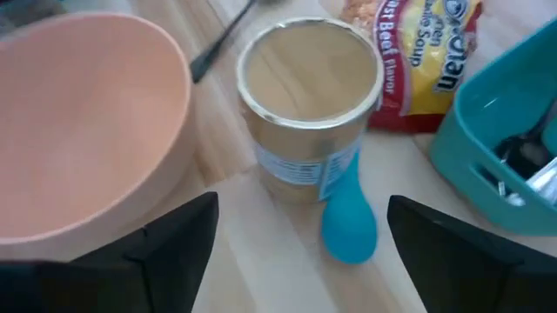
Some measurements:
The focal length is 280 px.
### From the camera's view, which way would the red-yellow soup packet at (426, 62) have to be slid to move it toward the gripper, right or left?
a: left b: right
a

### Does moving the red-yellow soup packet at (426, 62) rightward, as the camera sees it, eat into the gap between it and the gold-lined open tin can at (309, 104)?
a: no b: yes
a

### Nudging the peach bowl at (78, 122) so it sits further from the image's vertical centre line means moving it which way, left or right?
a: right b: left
b

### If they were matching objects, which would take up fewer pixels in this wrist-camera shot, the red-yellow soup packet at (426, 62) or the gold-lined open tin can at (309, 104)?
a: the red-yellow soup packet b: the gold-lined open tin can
a

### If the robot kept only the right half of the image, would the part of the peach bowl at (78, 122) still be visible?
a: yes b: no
b

